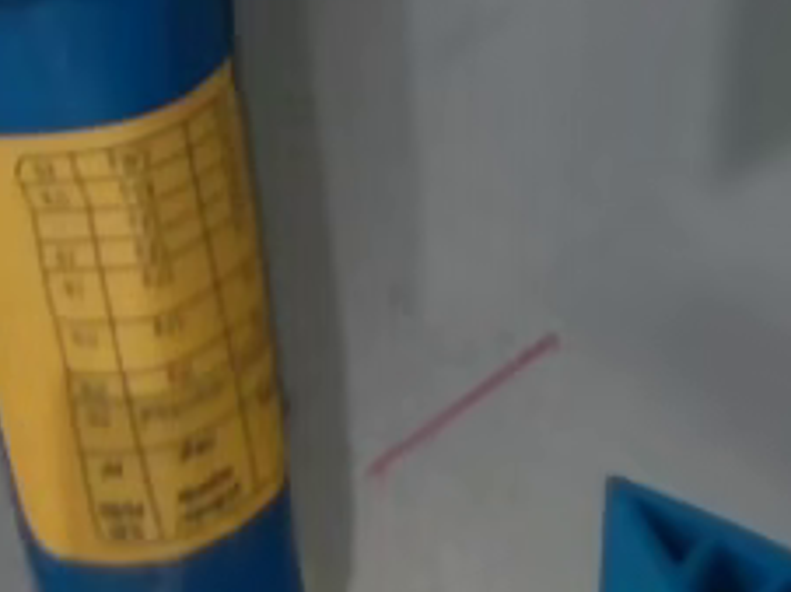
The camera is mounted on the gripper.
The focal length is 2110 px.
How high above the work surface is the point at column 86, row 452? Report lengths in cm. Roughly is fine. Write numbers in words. Three centimetres
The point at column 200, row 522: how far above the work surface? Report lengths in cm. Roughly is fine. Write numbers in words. Three centimetres
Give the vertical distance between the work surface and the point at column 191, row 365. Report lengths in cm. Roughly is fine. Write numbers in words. Three centimetres
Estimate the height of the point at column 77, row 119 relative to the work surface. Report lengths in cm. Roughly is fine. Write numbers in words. Three centimetres
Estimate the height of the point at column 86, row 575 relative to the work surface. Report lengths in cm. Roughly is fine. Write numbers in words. Three centimetres
